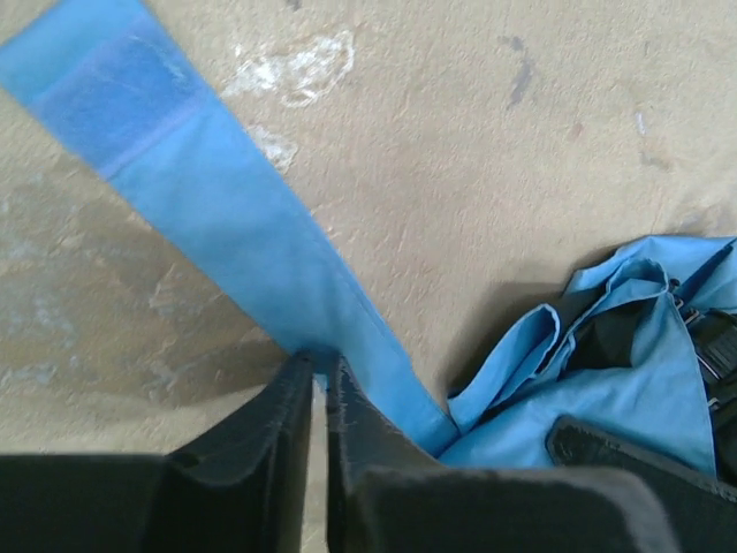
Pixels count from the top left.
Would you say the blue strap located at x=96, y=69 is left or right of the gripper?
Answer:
Left, judging by the image.
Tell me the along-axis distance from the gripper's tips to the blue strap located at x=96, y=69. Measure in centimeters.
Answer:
The blue strap located at x=96, y=69 is 1.5 centimeters ahead.
